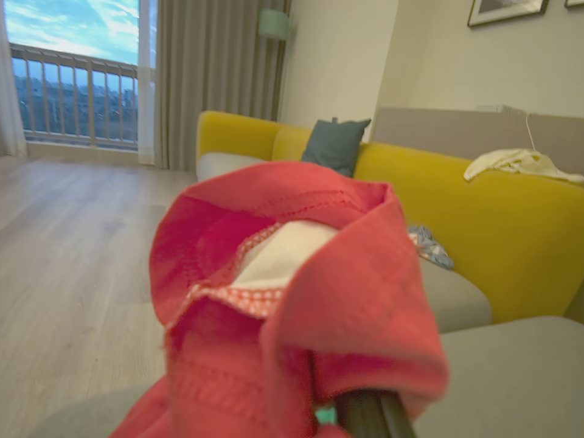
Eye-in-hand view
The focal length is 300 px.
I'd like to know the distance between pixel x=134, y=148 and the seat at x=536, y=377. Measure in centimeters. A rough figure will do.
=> 370 centimeters
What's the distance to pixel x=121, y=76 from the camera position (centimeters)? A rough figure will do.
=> 312 centimeters
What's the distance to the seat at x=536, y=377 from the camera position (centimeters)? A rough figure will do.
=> 44 centimeters
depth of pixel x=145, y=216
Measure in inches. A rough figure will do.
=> 75 inches
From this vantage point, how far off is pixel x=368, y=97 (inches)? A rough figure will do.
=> 77 inches
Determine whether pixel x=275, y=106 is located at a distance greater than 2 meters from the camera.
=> Yes
